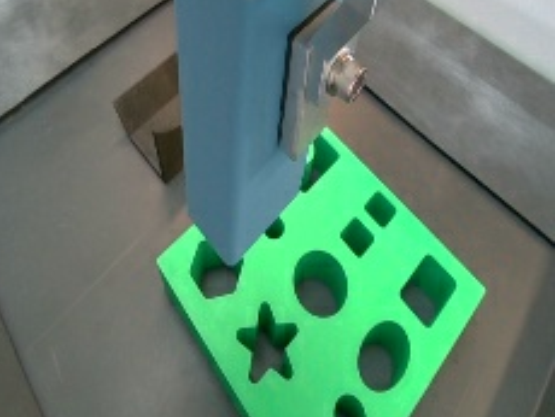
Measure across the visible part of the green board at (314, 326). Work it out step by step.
Physical size ≈ 23.6 cm
Edge pixels: (229, 389), (436, 239)
Size in pixels = √((436 − 229)² + (389 − 239)²) = 256 px
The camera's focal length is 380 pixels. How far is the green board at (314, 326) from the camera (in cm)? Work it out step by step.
Distance from the camera = focal length × physical size / size in pixels = 380 × 23.6 / 256 = 35.0 cm
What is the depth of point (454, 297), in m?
0.358
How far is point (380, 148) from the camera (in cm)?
49.9
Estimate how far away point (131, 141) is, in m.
0.508
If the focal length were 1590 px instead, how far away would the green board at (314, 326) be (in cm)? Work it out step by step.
Distance from the camera = focal length × physical size / size in pixels = 1590 × 23.6 / 256 = 146.6 cm
